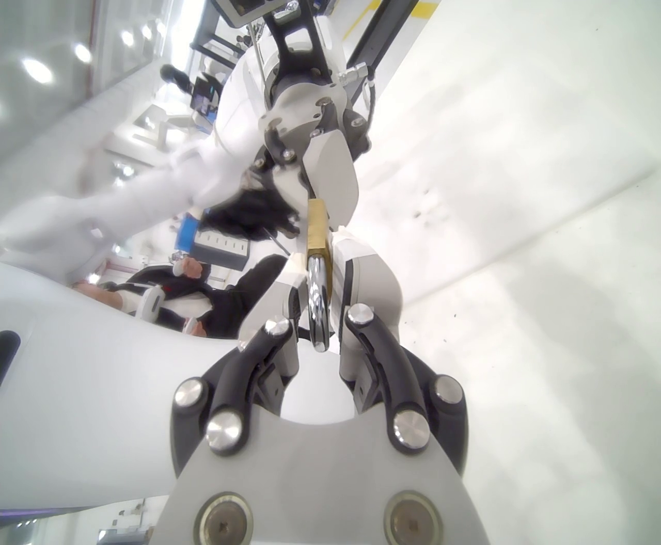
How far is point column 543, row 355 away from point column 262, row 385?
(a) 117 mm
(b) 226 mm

(b) 226 mm

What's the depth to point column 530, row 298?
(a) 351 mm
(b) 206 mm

(b) 206 mm

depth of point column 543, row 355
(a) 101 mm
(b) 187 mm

(b) 187 mm

